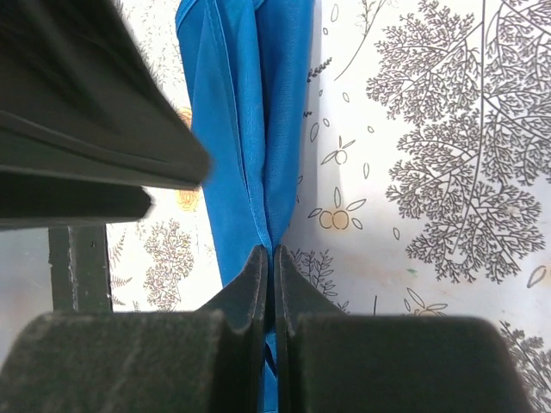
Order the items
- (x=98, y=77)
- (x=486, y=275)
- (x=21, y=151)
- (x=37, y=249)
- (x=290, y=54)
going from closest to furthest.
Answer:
(x=21, y=151), (x=98, y=77), (x=486, y=275), (x=290, y=54), (x=37, y=249)

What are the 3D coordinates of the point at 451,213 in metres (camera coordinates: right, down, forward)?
(0.074, 0.002, 0.141)

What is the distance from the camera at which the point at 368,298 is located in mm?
164

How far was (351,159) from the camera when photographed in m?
0.166

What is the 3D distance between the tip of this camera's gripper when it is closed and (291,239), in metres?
0.041

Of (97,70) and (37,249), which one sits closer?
(97,70)

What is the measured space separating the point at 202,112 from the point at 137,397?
175 mm

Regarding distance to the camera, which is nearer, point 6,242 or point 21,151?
point 21,151

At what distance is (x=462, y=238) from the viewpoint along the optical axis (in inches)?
5.48

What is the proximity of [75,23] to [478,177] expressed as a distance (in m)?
0.146

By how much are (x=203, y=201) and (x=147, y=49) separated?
133 mm

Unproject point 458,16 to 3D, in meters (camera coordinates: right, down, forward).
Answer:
(0.075, -0.080, 0.137)

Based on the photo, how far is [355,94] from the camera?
0.164 meters

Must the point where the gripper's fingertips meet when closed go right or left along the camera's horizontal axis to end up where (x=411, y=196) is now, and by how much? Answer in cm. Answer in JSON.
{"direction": "right", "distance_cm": 6.2}

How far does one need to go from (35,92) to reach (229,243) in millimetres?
126

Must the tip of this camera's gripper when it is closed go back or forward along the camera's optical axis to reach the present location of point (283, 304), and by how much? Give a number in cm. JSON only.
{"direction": "back", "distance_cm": 6.6}

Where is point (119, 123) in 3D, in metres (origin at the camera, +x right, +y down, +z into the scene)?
(-0.039, -0.022, 0.083)

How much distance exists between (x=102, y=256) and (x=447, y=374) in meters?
0.336

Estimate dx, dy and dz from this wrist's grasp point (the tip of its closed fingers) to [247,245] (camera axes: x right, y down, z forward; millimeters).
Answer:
(-13, -1, 28)

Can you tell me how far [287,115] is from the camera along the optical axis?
0.546ft

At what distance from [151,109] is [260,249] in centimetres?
6.7

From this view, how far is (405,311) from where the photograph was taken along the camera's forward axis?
0.504 feet

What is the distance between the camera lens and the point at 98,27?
0.087 meters

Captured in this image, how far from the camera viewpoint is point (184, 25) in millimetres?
199

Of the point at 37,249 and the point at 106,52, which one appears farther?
the point at 37,249

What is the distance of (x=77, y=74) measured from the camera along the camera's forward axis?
0.075 meters

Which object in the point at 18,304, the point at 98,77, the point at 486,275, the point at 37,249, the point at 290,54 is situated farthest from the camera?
the point at 18,304
